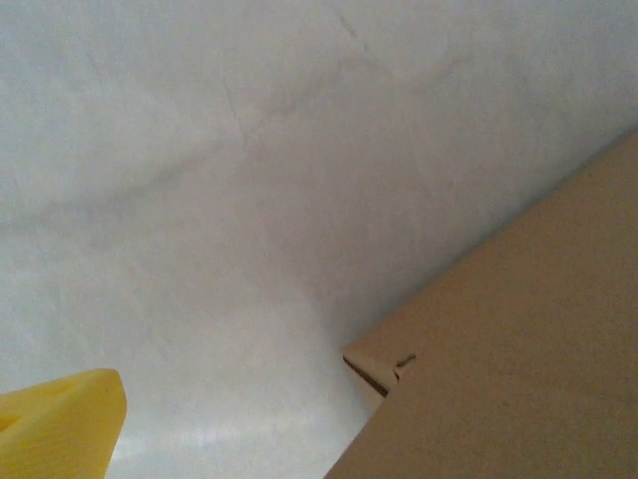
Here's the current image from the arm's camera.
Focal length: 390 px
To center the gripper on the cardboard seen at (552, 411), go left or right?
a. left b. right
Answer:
b
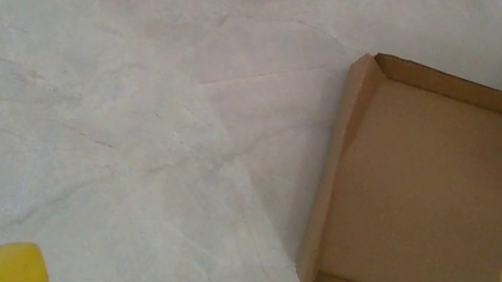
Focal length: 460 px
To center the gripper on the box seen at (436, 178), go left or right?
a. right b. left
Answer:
a
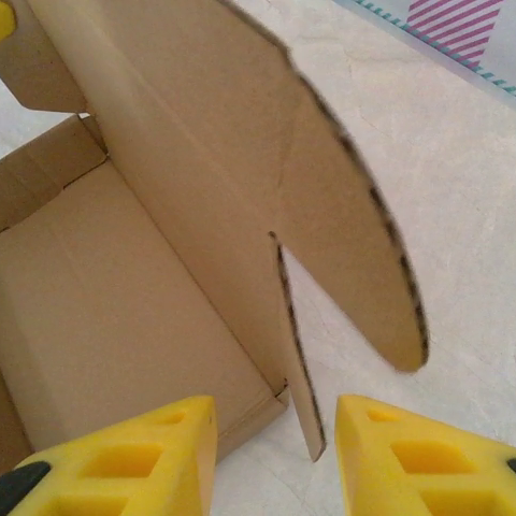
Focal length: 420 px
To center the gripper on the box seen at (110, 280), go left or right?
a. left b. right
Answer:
a
